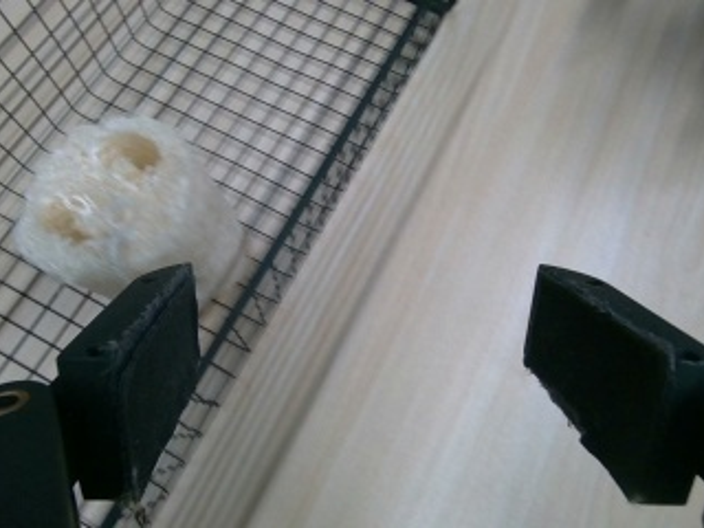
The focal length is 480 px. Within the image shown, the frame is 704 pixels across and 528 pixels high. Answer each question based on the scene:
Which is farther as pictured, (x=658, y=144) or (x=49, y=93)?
(x=658, y=144)

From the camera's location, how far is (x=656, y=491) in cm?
7.2

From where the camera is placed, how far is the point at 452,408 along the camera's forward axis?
0.215 m

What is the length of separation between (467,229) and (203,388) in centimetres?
14.6

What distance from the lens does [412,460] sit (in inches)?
8.14

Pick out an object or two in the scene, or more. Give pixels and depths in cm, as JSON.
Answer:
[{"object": "bare table", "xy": [515, 141], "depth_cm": 26.0}]

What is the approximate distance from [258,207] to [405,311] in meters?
0.087

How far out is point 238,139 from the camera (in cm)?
24.3

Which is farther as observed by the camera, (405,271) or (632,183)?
(632,183)

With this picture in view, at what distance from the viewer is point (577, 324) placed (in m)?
0.085

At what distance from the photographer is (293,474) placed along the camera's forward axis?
7.86 inches

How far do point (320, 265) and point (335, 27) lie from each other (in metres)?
0.142

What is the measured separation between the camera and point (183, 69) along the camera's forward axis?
0.834 ft

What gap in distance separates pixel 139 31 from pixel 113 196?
166 mm

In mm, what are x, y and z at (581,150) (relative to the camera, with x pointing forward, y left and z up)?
(263, -122, 61)

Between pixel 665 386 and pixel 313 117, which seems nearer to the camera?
pixel 665 386

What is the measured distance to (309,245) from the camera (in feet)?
0.759

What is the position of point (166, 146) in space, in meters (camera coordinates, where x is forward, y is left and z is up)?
(0.148, 0.059, 0.037)
